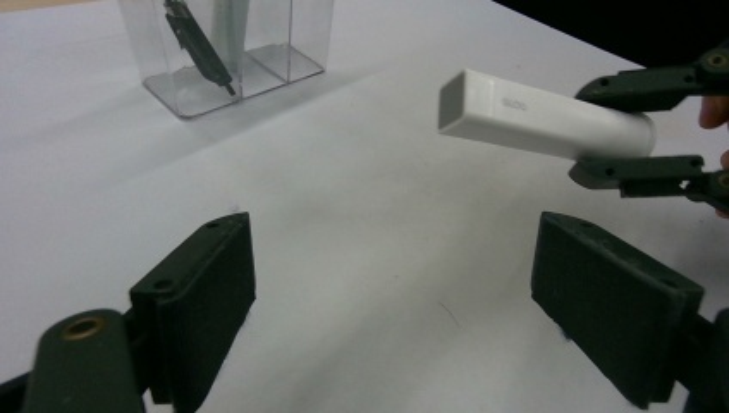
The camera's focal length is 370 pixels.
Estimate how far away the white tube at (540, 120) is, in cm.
15.4
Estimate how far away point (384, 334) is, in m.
0.16
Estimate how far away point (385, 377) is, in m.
0.15
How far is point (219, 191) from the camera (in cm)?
20.2
